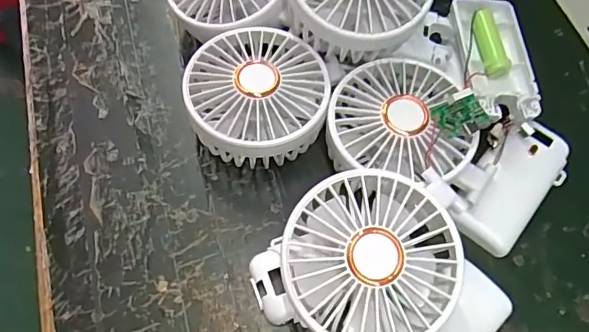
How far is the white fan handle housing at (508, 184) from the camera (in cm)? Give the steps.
Endpoints: (555, 133), (473, 241)
True size ~ 8.4 cm
Apparent size = sqrt((555 - 473)**2 + (241 - 133)**2) = 136 px
Focal length ~ 510 px
Distance = focal length * true size / apparent size = 510 * 8.4 / 136 = 31.5 cm
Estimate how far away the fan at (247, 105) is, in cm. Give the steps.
Endpoints: (182, 96), (330, 96)
True size ~ 9.3 cm
Apparent size = 330 - 182 = 148 px
Distance = focal length * true size / apparent size = 510 * 9.3 / 148 = 32.0 cm
